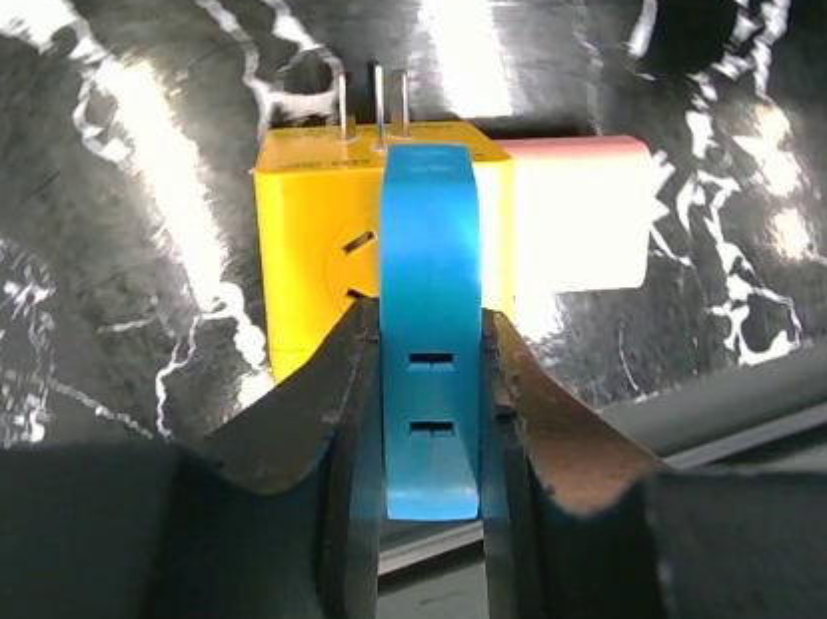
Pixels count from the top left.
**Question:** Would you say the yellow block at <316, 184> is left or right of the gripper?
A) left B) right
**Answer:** A)

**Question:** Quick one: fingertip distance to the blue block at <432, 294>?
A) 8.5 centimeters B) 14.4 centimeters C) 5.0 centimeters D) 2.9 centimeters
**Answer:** D)

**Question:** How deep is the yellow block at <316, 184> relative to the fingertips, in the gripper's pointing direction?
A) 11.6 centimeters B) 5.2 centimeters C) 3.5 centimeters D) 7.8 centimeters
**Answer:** C)

